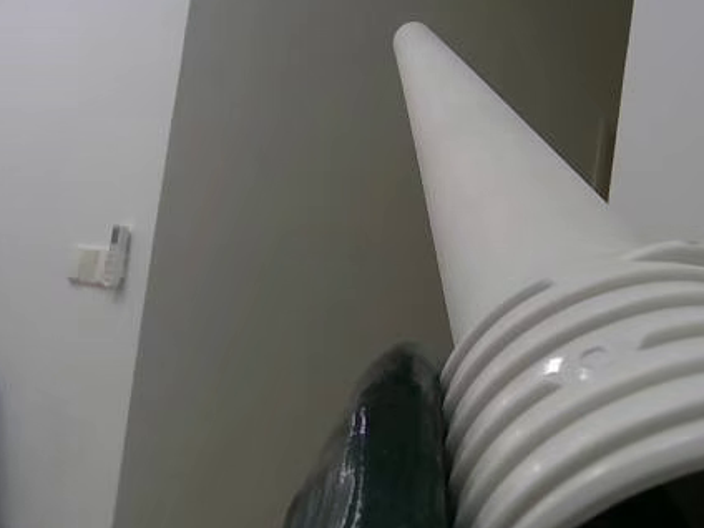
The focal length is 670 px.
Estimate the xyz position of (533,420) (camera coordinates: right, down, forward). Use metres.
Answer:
(0.016, 0.014, 0.059)

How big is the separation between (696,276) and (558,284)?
0.54 inches

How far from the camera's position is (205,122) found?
0.988 m

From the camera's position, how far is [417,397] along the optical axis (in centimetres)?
6.8

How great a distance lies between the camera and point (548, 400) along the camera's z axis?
5.9 cm

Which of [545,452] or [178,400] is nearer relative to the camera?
[545,452]

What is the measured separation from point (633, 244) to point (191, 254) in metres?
0.929

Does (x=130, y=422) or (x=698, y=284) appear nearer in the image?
(x=698, y=284)

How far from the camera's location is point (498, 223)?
0.093 meters

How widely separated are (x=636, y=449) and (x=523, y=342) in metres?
0.016

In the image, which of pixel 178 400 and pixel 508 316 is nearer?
pixel 508 316

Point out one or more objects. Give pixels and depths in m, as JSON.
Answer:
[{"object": "loose leg", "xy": [565, 322], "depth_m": 0.065}]

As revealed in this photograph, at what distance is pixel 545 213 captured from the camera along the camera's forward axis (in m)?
0.091

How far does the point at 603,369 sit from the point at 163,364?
3.101 ft

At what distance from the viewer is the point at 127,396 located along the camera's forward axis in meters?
0.931

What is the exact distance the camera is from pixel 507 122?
0.122 m

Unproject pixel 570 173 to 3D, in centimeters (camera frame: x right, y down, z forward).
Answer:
(3.5, -1.4, 10.6)

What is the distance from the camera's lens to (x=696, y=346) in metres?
0.058
